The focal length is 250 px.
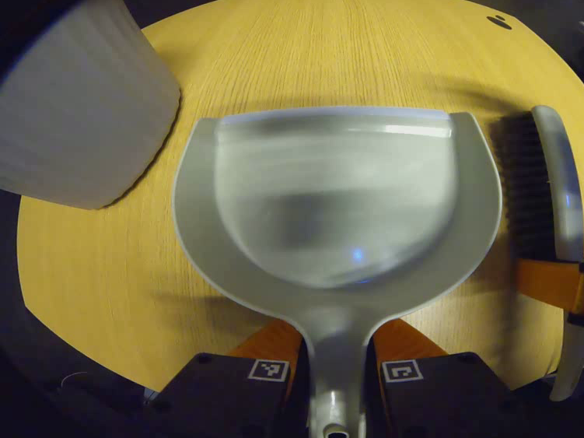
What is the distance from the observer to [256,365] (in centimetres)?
7.4

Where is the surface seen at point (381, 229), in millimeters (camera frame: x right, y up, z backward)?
(51, -7, -135)

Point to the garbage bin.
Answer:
(71, 113)

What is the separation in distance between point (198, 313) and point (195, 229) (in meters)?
0.07

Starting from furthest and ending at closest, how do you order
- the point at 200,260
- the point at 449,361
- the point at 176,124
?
the point at 176,124
the point at 200,260
the point at 449,361

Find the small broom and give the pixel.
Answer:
(557, 183)

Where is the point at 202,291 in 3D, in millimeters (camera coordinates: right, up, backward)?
(-62, -54, -155)

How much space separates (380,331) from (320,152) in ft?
0.38

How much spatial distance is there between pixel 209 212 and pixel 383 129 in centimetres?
12.1

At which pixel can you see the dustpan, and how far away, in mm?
(336, 191), 141 mm

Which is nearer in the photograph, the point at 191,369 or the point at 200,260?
the point at 191,369

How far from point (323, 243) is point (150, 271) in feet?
0.44

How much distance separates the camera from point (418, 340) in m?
0.09

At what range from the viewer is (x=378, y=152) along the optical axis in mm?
137

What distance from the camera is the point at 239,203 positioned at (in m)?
0.15

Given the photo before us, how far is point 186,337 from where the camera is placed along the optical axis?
154 mm

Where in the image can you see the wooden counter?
(95, 269)

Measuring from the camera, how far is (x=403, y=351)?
0.08m

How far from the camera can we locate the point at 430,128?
0.13 meters

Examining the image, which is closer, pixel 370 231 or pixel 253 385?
pixel 253 385

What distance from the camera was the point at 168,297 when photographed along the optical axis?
0.525 feet
